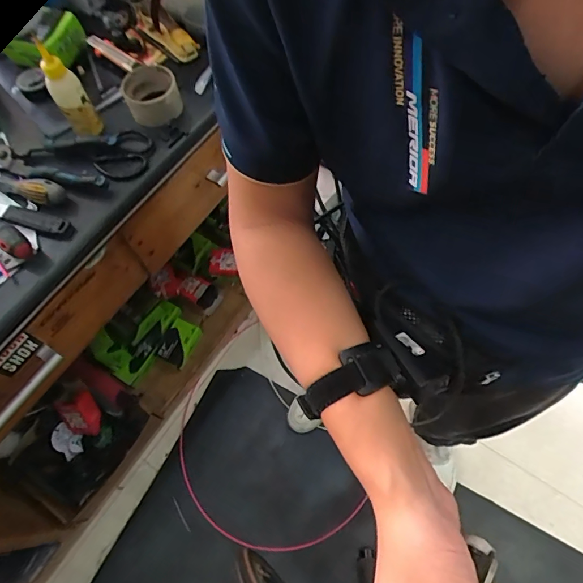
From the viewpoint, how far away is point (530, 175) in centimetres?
23.3

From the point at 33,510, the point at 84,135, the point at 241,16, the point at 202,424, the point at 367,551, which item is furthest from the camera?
the point at 202,424

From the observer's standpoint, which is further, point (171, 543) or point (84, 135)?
point (171, 543)

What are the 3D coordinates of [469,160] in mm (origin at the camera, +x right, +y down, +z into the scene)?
(98, -72, 240)

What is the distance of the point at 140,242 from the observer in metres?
0.733

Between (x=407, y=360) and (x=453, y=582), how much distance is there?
14.5 cm

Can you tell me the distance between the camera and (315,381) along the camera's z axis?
31.3 centimetres

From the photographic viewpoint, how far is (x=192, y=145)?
69.0cm

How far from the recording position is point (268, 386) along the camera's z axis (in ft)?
4.520

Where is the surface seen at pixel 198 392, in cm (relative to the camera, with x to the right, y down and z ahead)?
(-29.4, 31.9, 136.9)

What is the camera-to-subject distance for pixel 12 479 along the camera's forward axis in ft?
3.574

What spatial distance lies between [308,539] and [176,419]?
515mm

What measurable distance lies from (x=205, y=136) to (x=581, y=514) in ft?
4.598

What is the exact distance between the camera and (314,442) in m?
1.285

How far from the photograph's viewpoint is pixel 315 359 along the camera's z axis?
318mm

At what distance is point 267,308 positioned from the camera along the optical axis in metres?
0.344

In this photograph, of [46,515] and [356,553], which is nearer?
[46,515]

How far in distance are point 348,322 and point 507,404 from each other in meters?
0.392

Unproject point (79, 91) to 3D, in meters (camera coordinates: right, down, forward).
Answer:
(-0.308, -0.291, 0.630)

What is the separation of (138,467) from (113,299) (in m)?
0.721

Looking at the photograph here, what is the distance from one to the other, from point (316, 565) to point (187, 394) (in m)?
0.610

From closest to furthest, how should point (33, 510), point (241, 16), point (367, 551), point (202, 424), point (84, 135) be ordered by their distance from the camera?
1. point (241, 16)
2. point (84, 135)
3. point (33, 510)
4. point (367, 551)
5. point (202, 424)

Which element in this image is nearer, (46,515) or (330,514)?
(46,515)
